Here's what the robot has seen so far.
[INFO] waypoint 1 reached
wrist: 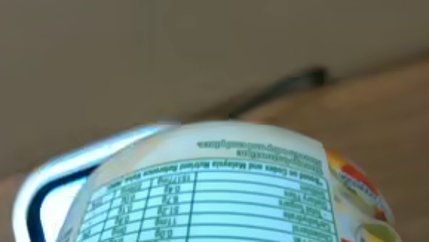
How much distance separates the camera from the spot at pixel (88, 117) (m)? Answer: 0.289 metres
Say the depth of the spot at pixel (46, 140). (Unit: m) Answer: 0.299 metres
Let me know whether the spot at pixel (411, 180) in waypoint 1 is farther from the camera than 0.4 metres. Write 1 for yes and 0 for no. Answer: 0
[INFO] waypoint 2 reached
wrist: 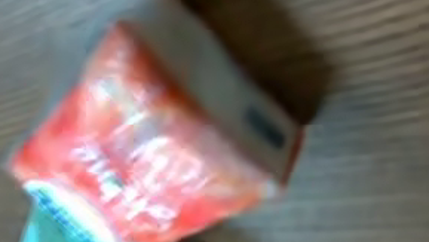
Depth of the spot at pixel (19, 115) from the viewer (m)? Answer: 0.173 metres
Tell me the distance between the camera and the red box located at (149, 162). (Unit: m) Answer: 0.109 metres
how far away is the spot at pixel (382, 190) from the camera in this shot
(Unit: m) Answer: 0.127 metres
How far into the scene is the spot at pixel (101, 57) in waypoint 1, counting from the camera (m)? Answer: 0.254 metres
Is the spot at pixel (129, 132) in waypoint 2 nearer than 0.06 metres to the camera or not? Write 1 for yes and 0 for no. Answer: 0
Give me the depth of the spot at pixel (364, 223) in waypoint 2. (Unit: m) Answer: 0.135 metres
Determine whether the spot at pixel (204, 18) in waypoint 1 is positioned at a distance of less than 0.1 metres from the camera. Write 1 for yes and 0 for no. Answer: 0
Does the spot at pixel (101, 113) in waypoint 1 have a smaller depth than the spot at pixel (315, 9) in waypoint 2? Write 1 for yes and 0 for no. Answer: 0
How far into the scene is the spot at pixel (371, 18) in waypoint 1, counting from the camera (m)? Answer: 0.263 metres
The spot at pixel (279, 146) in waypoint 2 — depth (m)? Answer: 0.112 metres
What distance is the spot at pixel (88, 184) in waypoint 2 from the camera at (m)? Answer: 0.121 metres
